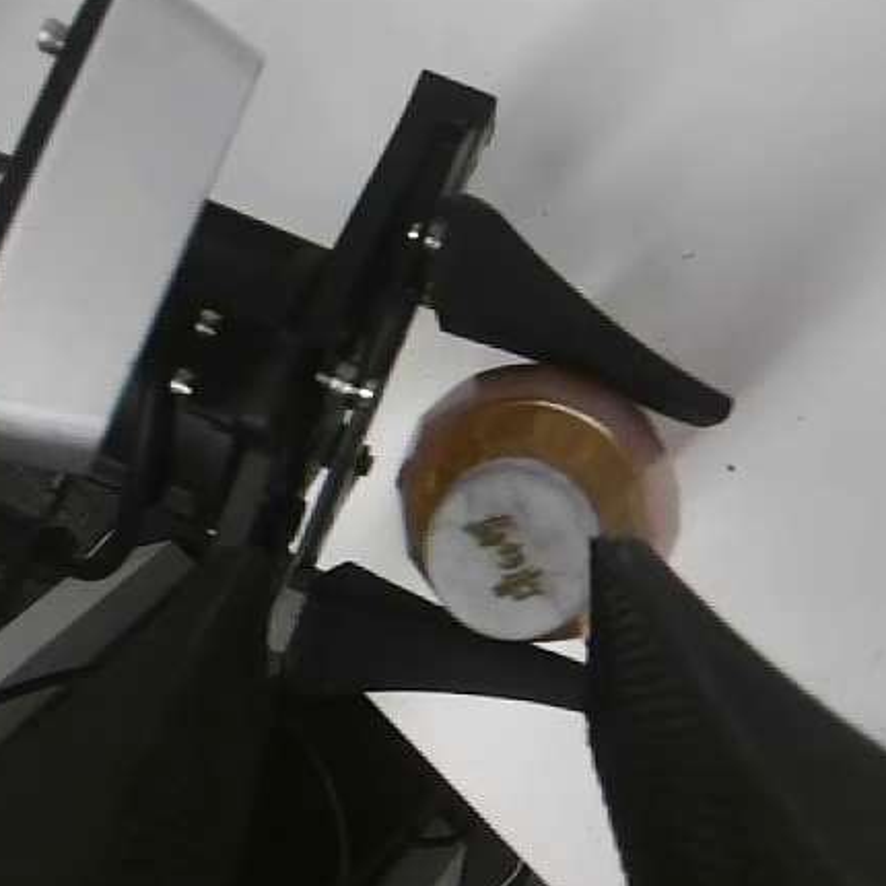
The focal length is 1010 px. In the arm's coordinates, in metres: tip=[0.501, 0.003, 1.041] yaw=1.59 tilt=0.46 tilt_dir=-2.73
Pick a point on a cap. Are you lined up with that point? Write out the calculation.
Cap: pixel (512, 553)
Where the gripper would land: (480, 557)
Error right in the picture ~ 0.006 m
Error up in the picture ~ 0.001 m
Picture right, in the arm's axes = (cos(yaw), sin(yaw)) = (cos(1.59), sin(1.59)) = (-0.019, 1.000)
Picture up, in the arm's axes = (-sin(yaw), cos(yaw)) = (-1.000, -0.019)
Move = error right * picture right + error up * picture up = 0.006 * (-0.019, 1.000) + 0.001 * (-1.000, -0.019) = (-0.001, 0.006) m
New position = tip + move = (0.501, 0.003) + (-0.001, 0.006) = (0.500, 0.009) m
Length of the move = sqrt((-0.001)**2 + 0.006**2) = 0.006 m
Lined up (within 0.02 m)? 0.006 < 0.02, so yes
